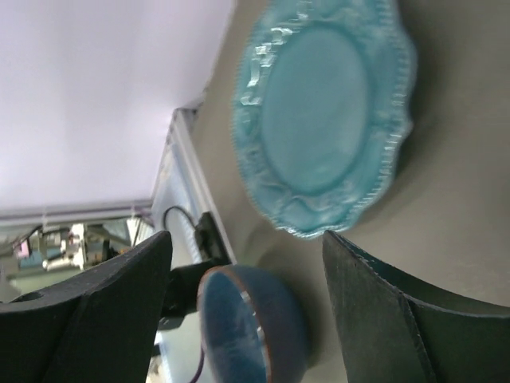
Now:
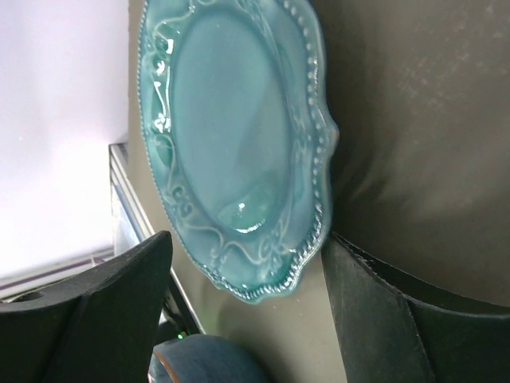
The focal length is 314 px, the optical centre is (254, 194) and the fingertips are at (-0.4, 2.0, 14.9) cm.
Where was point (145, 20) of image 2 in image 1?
[261, 19]
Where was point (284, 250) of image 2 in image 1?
[348, 200]
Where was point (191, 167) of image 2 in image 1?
[270, 136]
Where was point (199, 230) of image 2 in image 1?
[268, 186]
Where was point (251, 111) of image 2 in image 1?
[339, 102]
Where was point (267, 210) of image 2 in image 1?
[336, 173]
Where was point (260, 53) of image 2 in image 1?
[358, 64]
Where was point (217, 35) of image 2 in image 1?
[324, 44]
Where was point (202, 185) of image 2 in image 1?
[278, 151]
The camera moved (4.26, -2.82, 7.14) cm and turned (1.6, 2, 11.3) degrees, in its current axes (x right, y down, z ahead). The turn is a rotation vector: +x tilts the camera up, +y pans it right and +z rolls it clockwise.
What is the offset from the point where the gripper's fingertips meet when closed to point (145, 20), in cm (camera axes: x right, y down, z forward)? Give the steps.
In image 1: (261, 19)
Lens distortion: small
Corrected for the turn = (261, 19) rotated by (-1.6, -2, -11.3) degrees = (217, 33)
Disparity in x = 217 - 145 = 72 px
Pixels from centre = 217 - 254 = -37 px
Depth = (focal length × move right - pixels from centre × move ahead) / disparity = (314 × 4.26 - (-37) × 7.14) / 72 = (1337.64 - (-264.18)) / 72 = 1601.82 / 72 = 22.2 cm
Right of the camera ≈ -7.9 cm
Down from the camera ≈ -12.5 cm
Offset = (right, down, depth) - fingertips = (-7.9, -12.5, 22.2) - (-0.4, 2.0, 14.9) = (-7.5, -14.5, 7.3) cm
Is that point where the fingertips would close? no
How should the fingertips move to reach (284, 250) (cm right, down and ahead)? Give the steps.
In image 1: (348, 200)
Lens distortion: small
Corrected for the turn = (348, 200) rotated by (-1.6, -2, -11.3) degrees = (336, 191)
Disparity in y = 191 - 250 = -59 px
Pixels from centre = 191 - 194 = -3 px
Depth = (focal length × move down - pixels from centre × move ahead) / disparity = (314 × (-2.82) - (-3) × 7.14) / (-59) = (-885.48 - (-21.42)) / (-59) = -864.06 / (-59) = 14.6 cm
Right of the camera = (x - centre x) × depth / focal length = (284 - 254) × 14.6 / 314 = 1.4 cm
Down from the camera = (y - centre y) × depth / focal length = (250 - 194) × 14.6 / 314 = 2.6 cm
Offset = (right, down, depth) - fingertips = (1.4, 2.6, 14.6) - (-0.4, 2.0, 14.9) = (1.8, 0.6, -0.3) cm
Is that point where the fingertips would close? yes
